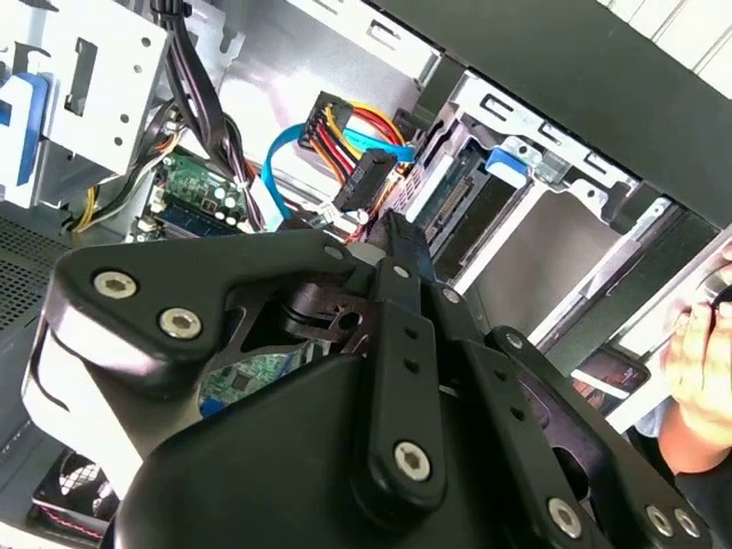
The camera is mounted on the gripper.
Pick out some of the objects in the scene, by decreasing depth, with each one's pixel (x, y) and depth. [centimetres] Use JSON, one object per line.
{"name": "green circuit board", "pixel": [229, 384], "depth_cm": 44.0}
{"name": "green circuit board", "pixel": [184, 178], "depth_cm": 33.7}
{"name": "black cooling fan", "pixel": [76, 496], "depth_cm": 32.8}
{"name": "black cable bundle", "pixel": [198, 102], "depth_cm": 20.8}
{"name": "blue flat cable", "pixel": [293, 133], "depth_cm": 19.5}
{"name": "black cable connector", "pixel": [342, 110], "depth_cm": 18.3}
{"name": "black cable connector", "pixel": [361, 190], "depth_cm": 15.6}

